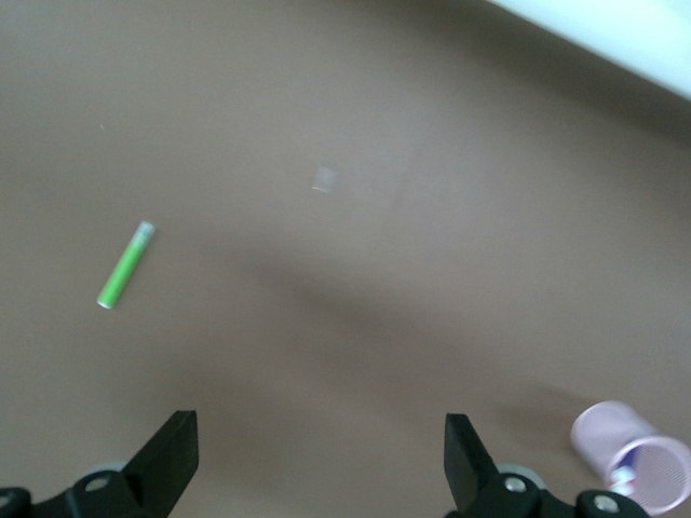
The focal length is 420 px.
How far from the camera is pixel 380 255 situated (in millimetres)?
545

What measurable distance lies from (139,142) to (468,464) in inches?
22.34

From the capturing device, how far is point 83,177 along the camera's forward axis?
55.5 centimetres

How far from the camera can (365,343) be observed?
1.847 feet

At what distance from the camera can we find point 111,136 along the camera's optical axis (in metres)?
0.55

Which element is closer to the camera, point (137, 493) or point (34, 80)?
point (137, 493)

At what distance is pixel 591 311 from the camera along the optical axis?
0.54 metres

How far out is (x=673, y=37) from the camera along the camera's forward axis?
1.596ft

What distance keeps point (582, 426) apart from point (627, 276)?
20.1 cm

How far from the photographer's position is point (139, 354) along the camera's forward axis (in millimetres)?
583

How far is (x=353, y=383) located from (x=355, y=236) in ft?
0.66

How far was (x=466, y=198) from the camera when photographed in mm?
526

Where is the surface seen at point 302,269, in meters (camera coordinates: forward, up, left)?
(0.555, -0.007, 0.061)

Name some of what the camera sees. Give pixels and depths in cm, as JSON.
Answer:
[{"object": "green pen", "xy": [125, 267], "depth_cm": 56.4}, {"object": "holder", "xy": [632, 457], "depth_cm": 46.7}]

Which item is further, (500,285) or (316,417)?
(316,417)

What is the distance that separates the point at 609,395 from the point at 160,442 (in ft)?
1.96

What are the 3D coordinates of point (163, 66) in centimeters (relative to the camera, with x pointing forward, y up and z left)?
(52.8, 25.1, 23.6)
